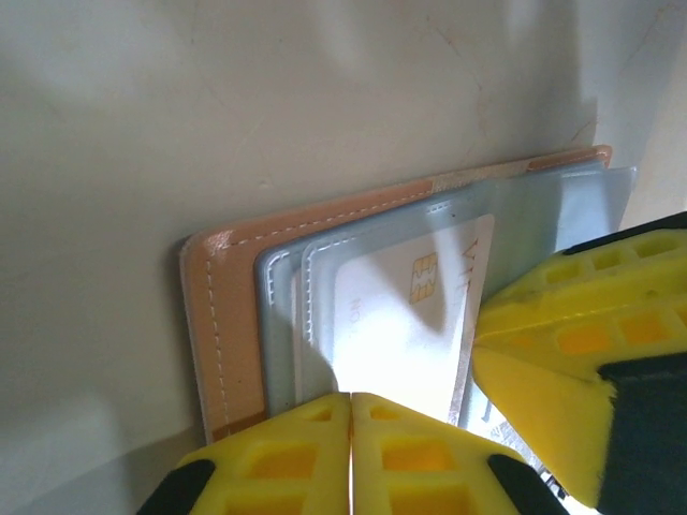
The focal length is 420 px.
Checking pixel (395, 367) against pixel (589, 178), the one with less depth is pixel (395, 367).
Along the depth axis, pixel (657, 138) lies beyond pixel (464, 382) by 0.07 metres.
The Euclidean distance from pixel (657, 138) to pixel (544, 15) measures 0.14 metres.
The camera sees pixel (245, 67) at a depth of 0.06 metres.
